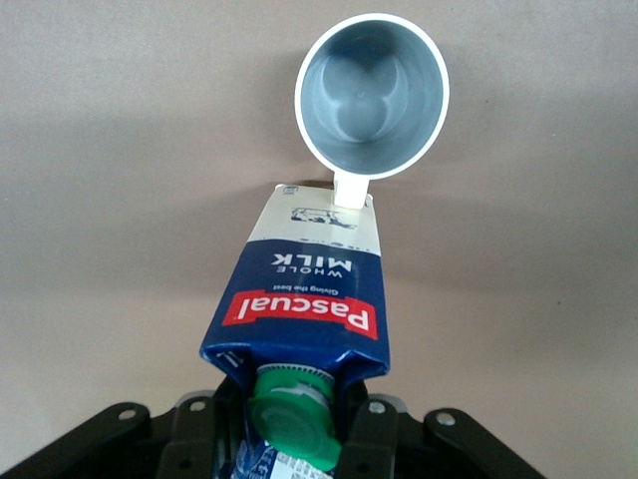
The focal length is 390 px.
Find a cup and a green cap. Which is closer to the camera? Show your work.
Cup: pixel (373, 85), depth: about 28.3 cm
Green cap: pixel (289, 404), depth: about 11.6 cm
Comparison: 11.6 < 28.3
Answer: green cap
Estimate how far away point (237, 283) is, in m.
0.15
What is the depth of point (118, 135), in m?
0.31
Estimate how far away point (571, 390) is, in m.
0.40
